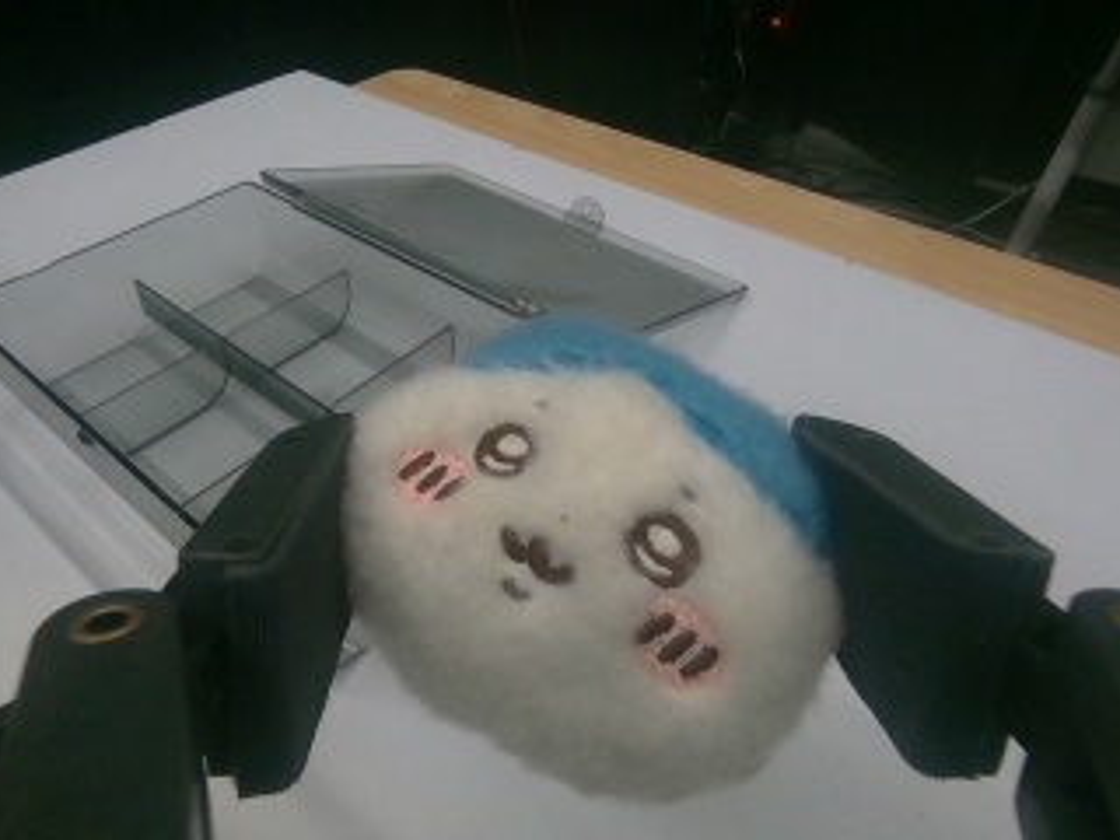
[request] will need to grip the small plush toy at [596, 600], how wide is it
Use cm. Return JSON.
[reply] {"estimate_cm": 5.5}
